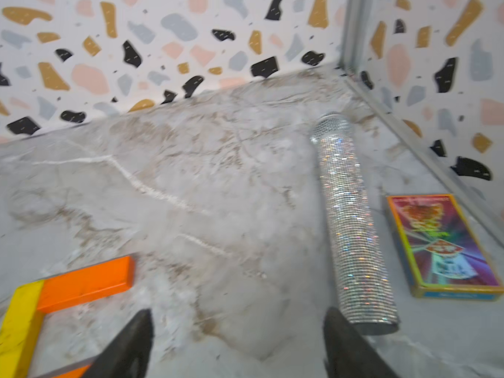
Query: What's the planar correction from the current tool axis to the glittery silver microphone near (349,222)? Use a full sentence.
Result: The in-plane displacement from the gripper axis to the glittery silver microphone near (349,222) amounts to 3.7 inches to the right and 1.5 inches down.
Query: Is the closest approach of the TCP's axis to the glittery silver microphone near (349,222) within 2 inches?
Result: No.
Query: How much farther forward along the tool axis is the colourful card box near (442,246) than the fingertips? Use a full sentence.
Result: The colourful card box near (442,246) lies ahead of the gripper tips, along the gripper axis, by 4.1 inches.
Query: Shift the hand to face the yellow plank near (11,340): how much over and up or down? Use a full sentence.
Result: Getting the TCP in line with the yellow plank near (11,340) takes 7.9 inches to the left and 5.0 inches down.
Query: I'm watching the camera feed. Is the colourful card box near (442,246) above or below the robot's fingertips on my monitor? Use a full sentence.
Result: In the photo, the colourful card box near (442,246) is above the robot's fingertips.
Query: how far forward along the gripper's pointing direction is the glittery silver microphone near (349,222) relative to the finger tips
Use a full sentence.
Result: Along where the gripper points, the separation between its tips and the glittery silver microphone near (349,222) is 4.6 inches.
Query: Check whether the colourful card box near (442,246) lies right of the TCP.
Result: Yes.
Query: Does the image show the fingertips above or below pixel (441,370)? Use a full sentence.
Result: The fingertips appear above pixel (441,370) in the image.
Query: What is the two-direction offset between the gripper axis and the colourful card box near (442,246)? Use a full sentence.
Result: In the gripper frame, pointing the fingers straight at the colourful card box near (442,246) calls for a shift of 6.7 inches to the right and 2.0 inches down.
